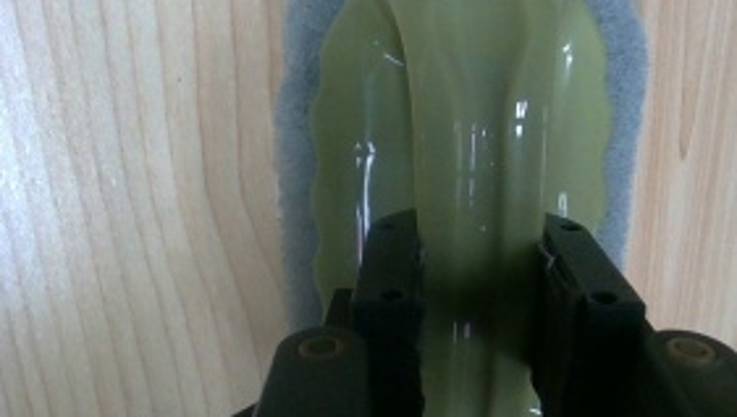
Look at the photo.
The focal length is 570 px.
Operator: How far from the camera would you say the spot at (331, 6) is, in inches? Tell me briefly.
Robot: Depth: 3.7 in.
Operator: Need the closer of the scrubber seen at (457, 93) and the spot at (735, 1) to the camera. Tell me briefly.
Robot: The scrubber seen at (457, 93).
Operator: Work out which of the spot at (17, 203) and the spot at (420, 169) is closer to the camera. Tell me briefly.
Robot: Closer: the spot at (420, 169)
